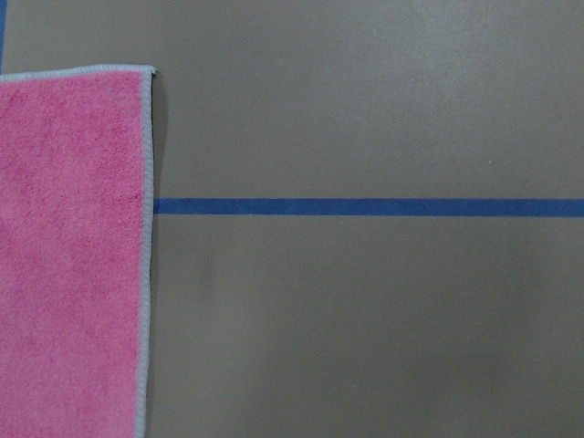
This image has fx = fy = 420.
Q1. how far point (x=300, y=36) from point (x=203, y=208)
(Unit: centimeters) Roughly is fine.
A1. Around 12 centimeters.

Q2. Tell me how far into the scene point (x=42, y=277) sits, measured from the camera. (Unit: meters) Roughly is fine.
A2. I'd say 0.27 meters.

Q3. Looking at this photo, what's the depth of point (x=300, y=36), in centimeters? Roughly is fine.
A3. 26 centimeters from the camera.

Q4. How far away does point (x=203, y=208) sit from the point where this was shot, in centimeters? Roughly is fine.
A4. 26 centimeters or so.

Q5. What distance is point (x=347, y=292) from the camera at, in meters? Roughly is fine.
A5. Roughly 0.24 meters.

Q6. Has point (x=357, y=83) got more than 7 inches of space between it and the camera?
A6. Yes

